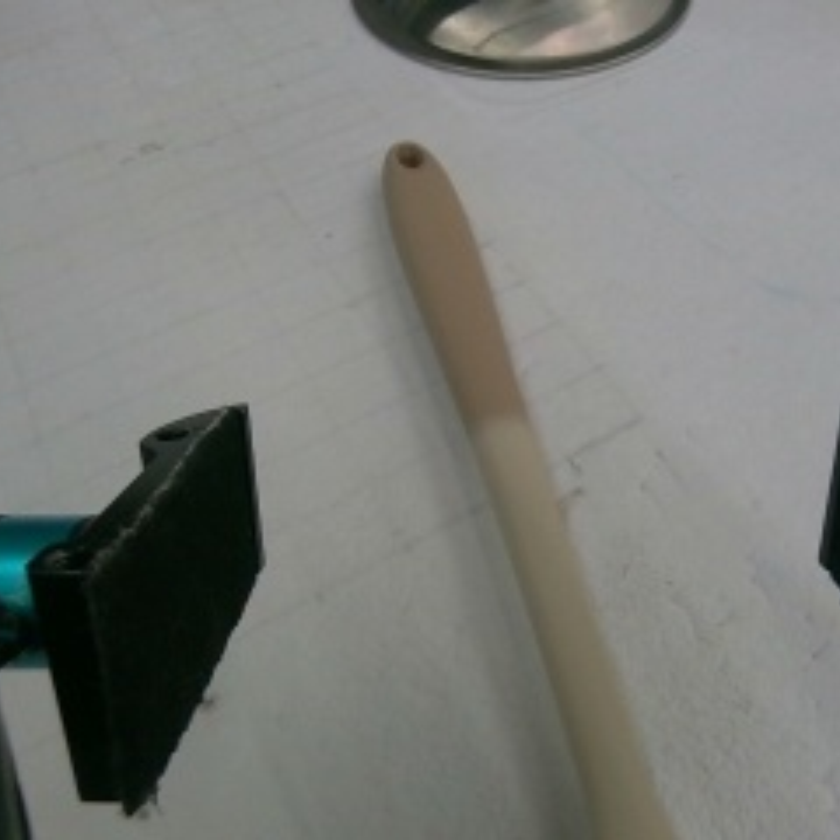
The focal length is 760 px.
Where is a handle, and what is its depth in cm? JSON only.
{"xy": [509, 411], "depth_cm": 19.9}
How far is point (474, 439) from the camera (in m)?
0.196
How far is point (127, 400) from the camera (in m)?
0.210
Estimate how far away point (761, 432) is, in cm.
20.1
